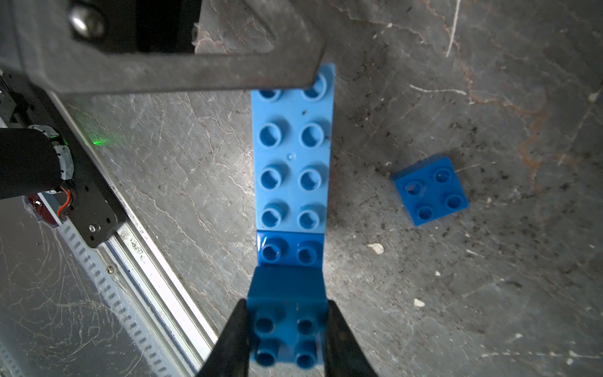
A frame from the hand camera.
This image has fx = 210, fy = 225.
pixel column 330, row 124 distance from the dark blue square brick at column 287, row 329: 77 mm
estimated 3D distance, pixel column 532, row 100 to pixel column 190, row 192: 256 mm
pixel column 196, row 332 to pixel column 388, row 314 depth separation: 69 mm
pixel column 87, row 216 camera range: 239 mm
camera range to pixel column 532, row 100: 122 mm
